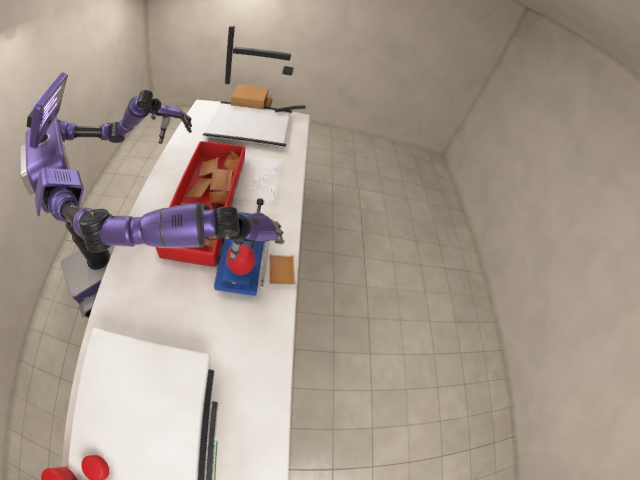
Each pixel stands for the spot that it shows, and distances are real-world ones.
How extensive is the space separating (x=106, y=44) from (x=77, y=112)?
2.535ft

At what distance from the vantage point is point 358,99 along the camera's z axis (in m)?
3.483

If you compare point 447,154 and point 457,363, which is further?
point 447,154

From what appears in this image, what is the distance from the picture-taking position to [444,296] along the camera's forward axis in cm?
266.5

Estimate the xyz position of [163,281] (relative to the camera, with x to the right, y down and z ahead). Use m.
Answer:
(-0.827, 0.219, 1.407)

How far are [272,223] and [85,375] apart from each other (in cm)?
109.2

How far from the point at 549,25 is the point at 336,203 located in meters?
3.163

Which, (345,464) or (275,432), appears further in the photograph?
(345,464)

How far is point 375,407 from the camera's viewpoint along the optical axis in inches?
76.66

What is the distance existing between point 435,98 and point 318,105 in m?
1.548

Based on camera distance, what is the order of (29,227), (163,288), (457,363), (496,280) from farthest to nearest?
(496,280)
(457,363)
(29,227)
(163,288)

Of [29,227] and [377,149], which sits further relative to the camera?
[377,149]

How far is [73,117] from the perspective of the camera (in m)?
1.843

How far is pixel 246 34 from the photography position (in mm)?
2753

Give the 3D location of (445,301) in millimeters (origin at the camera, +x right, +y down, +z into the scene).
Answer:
(1206, 591, 2634)

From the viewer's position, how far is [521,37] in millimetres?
2320

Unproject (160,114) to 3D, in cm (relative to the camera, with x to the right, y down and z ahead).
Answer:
(-89.5, -70.4, 139.5)

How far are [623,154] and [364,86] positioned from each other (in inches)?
115.58

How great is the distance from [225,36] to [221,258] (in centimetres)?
282.2

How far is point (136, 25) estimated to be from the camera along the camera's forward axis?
7.498ft

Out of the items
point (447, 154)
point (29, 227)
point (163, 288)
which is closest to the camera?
point (163, 288)

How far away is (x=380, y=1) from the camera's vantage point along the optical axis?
241.4 cm

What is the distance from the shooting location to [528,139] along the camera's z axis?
240.6 centimetres
